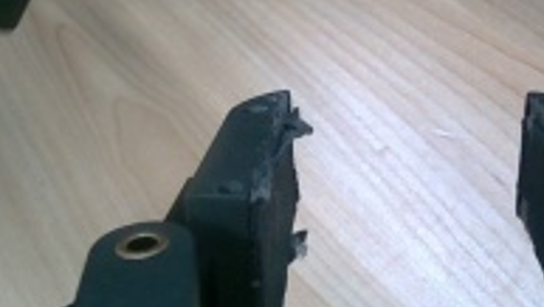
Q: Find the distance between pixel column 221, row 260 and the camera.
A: ~0.08 m
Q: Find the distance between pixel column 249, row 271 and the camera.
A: ~0.08 m
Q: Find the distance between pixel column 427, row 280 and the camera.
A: ~0.19 m
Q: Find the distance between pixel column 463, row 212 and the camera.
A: ~0.20 m
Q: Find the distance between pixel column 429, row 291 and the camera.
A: ~0.19 m
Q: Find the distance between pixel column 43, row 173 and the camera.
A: ~0.25 m
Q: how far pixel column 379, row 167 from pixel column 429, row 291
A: ~0.05 m
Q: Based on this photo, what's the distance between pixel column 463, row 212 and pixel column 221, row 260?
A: ~0.14 m
